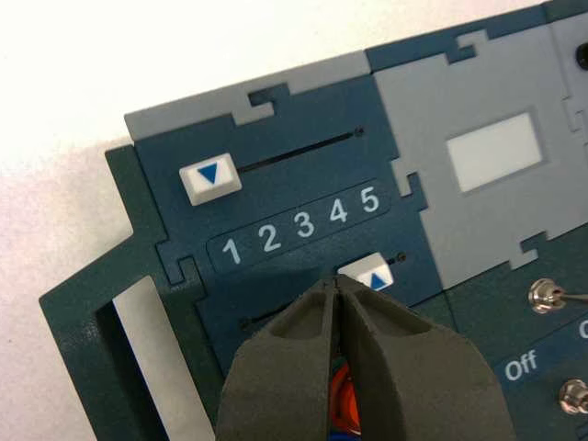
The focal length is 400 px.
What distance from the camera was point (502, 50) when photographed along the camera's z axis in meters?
0.181

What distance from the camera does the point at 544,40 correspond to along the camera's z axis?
18.7 cm

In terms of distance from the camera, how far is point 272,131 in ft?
0.513

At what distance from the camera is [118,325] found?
0.160 meters

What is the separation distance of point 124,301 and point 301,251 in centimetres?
12.2

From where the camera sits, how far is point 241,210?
153mm

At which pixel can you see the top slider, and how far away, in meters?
(209, 177), 0.137 meters

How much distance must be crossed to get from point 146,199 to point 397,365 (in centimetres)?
10.7

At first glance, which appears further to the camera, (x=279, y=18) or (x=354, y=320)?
(x=279, y=18)

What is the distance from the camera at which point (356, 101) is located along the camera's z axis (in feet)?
0.540

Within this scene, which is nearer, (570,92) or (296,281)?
(296,281)

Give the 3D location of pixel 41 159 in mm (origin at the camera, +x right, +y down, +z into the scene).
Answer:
(-134, -33, 216)

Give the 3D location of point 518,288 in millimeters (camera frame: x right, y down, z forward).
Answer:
(106, 32, 182)

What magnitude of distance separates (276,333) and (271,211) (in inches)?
2.81

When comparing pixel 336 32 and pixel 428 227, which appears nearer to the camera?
pixel 428 227

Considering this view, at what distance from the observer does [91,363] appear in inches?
5.56

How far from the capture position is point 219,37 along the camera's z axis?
0.778ft

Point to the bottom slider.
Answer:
(367,274)

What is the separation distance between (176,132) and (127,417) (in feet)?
0.343
